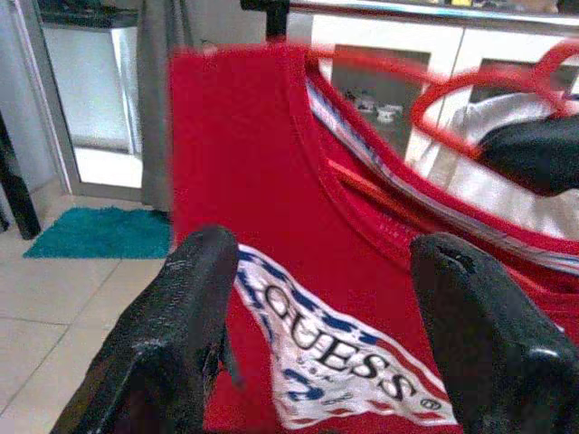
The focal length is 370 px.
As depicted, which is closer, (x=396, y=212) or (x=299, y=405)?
(x=396, y=212)

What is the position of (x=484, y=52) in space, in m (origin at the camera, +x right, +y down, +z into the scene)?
(0.456, -0.394, 0.875)

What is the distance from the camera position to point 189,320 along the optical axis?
64 millimetres

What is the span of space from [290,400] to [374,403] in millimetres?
65

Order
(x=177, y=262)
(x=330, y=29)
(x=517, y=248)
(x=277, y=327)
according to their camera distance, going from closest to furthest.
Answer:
(x=177, y=262), (x=517, y=248), (x=277, y=327), (x=330, y=29)

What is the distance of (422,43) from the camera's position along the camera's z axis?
2.892 ft

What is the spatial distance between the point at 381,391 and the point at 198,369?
24.1cm

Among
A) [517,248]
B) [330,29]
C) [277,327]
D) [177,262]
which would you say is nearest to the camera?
[177,262]

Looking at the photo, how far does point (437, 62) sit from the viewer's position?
35.57 inches

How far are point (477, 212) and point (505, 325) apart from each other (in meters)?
0.142

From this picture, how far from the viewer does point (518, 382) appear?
6.1 centimetres

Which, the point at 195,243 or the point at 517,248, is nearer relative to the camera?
the point at 195,243

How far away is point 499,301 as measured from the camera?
0.067 metres

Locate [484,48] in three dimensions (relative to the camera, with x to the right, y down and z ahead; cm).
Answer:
(45.2, -40.2, 86.9)

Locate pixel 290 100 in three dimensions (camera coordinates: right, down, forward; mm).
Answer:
(-1, -62, 197)

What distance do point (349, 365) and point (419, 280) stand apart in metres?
0.191

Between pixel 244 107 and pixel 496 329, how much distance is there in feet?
0.573

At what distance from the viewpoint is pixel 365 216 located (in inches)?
8.23

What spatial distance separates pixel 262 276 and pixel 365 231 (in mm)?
84

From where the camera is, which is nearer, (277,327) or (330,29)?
(277,327)

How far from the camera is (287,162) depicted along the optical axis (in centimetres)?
21.0

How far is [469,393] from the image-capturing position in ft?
0.231

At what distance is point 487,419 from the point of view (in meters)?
0.065
